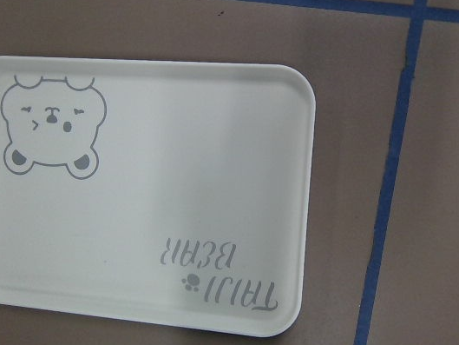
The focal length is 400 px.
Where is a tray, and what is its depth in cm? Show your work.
Location: (145, 184)
Edge pixels: (139, 320), (147, 61)
Size in pixels = √((147 − 139)² + (320 − 61)²) = 259 px
Actual size ≈ 22.4 cm
Depth = focal length × actual size ÷ size in pixels = 400 × 22.4 ÷ 259 = 34.6 cm
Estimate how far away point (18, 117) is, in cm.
36.4
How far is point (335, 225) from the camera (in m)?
0.331
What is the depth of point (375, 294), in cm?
32.8
